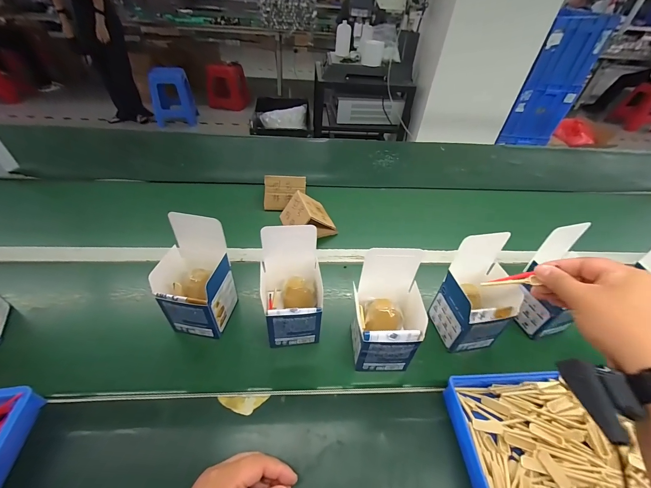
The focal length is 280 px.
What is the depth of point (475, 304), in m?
0.395
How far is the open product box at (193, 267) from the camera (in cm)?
43.4
